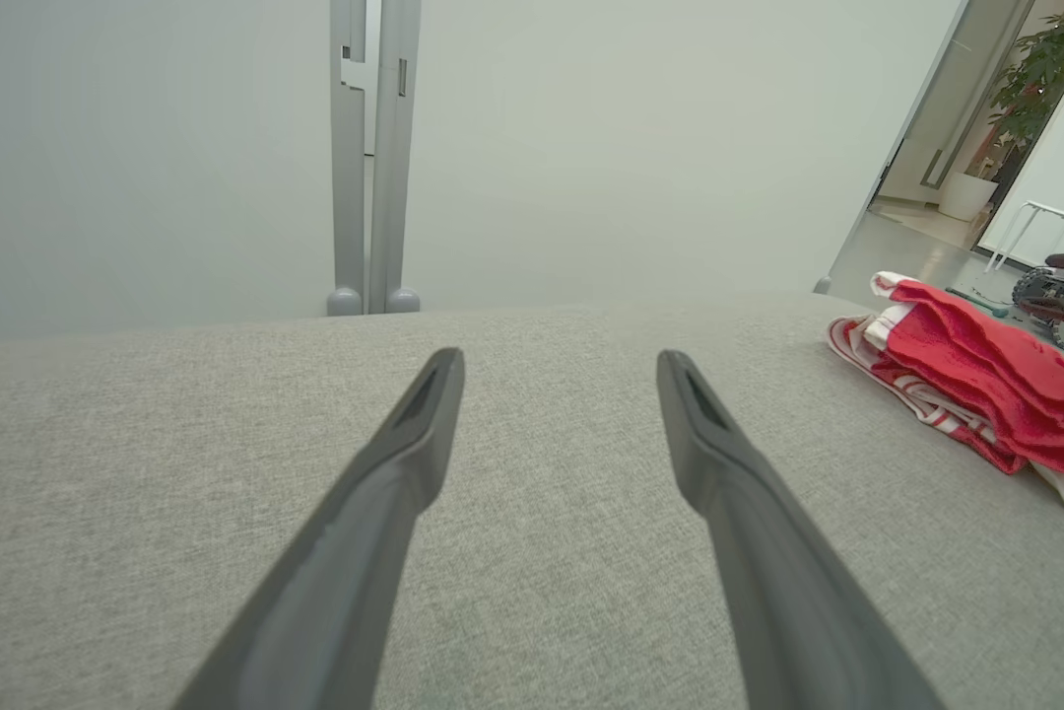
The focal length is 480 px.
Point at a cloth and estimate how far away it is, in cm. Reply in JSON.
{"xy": [990, 386], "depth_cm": 29.0}
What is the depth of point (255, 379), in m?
0.23
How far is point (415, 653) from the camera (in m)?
0.14
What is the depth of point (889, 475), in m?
0.26
